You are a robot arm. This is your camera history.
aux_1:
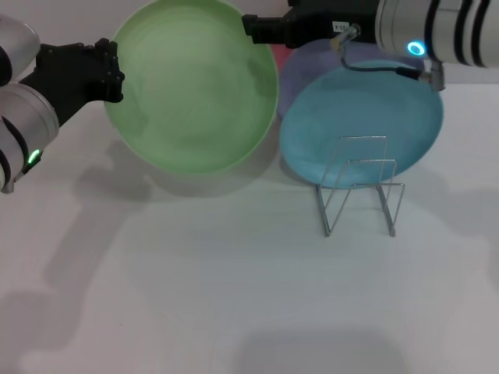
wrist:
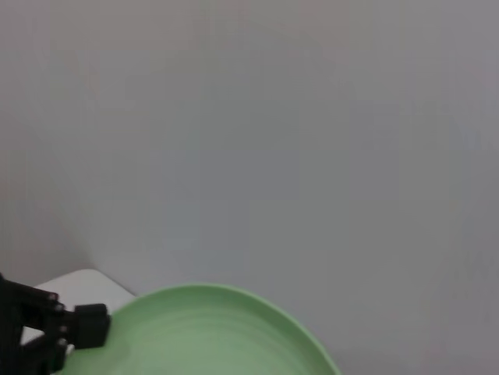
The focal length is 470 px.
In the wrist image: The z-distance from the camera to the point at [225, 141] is 51.8 cm.
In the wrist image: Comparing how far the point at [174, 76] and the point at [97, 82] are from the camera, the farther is the point at [97, 82].
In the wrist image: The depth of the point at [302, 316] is 51.4 cm.
